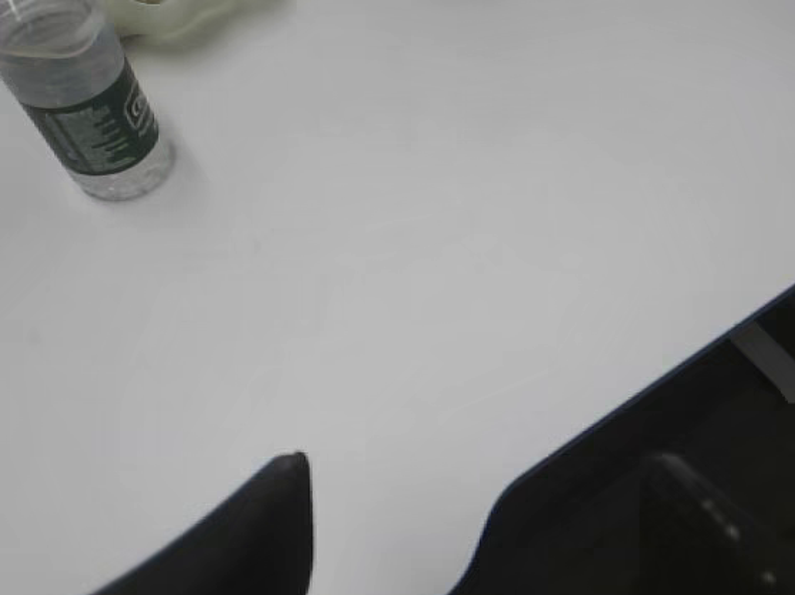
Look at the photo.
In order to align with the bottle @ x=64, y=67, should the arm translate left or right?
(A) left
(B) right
A
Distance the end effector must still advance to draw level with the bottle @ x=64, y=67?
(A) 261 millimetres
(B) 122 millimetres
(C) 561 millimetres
A
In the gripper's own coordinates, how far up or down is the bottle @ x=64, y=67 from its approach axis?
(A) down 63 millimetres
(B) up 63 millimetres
B
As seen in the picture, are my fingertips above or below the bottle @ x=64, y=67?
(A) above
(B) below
B
